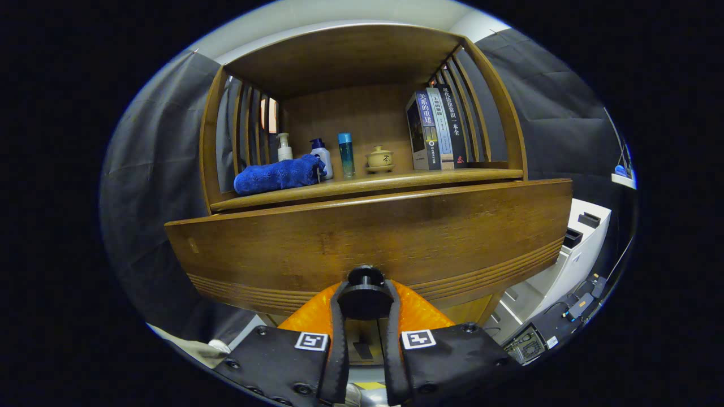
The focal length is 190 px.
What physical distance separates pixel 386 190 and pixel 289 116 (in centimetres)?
53.6

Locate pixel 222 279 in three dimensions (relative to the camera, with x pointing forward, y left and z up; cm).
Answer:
(16.5, 18.5, -10.0)

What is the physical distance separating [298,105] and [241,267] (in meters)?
0.61

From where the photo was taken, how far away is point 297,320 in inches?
3.38

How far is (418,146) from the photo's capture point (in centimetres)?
46.9

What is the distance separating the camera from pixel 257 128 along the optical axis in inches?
15.37

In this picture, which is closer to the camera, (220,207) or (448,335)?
(448,335)

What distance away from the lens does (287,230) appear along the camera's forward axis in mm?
147

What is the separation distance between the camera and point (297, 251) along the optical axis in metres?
0.15

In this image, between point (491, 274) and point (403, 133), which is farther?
point (403, 133)

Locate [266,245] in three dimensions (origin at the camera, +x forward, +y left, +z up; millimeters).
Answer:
(151, 94, -36)

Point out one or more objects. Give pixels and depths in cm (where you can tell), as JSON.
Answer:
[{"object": "blue cloth", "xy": [277, 174], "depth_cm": 29.8}, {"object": "small lidded ceramic jar", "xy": [379, 159], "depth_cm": 48.0}, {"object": "dark cap", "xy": [318, 143], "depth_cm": 48.8}, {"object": "white pump bottle", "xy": [285, 147], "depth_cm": 48.3}, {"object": "white cabinet", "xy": [577, 248]}, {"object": "teal bottle", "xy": [345, 155], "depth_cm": 49.5}]

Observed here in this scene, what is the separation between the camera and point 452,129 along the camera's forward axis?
1.234 feet

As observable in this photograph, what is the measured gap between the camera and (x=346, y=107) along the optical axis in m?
0.52

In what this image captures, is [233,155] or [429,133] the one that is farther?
[429,133]

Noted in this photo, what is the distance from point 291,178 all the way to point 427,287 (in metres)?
0.28

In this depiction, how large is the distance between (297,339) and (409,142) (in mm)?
607

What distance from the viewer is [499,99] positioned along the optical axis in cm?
20.3
